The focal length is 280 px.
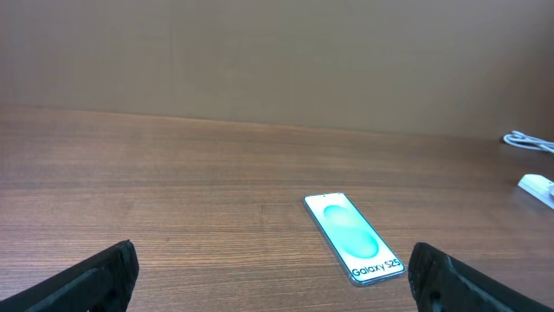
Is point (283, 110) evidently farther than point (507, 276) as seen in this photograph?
Yes

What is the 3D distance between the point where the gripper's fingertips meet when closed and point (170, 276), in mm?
221

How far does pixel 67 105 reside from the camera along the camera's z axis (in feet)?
1.770

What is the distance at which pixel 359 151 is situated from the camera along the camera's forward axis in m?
0.579

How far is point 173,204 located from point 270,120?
1.074ft

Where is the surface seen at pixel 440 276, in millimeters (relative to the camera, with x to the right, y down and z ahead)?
(46, 34, 79)

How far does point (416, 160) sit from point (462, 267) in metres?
0.566

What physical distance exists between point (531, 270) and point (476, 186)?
20.1 centimetres

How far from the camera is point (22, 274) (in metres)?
0.252

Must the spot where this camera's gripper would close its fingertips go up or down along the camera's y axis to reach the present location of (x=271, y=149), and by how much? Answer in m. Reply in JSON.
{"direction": "up", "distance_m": 0.048}

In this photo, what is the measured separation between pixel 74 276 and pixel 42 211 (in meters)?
0.336

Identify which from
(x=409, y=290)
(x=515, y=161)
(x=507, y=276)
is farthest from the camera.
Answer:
(x=515, y=161)

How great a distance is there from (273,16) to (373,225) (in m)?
0.406

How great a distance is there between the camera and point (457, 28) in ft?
1.947

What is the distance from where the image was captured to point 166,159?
447mm

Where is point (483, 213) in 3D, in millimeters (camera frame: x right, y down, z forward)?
(334, 92, 450)

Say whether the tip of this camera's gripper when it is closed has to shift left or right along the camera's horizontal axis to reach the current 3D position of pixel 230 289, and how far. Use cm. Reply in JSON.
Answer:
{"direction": "left", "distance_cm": 4.5}

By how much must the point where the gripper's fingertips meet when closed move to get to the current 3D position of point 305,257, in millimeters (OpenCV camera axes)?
(33, 81, 224)

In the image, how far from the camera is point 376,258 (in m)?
0.324

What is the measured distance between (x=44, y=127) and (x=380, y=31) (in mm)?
648

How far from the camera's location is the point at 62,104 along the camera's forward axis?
0.538 m

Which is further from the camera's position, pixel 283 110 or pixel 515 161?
pixel 515 161

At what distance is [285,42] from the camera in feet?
1.805

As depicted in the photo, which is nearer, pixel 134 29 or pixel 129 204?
pixel 129 204

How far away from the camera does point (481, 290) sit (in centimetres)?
6.4

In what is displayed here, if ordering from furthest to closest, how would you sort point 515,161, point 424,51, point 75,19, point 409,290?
point 515,161 → point 424,51 → point 75,19 → point 409,290

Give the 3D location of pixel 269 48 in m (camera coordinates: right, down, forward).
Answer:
(-0.016, -0.212, 0.551)
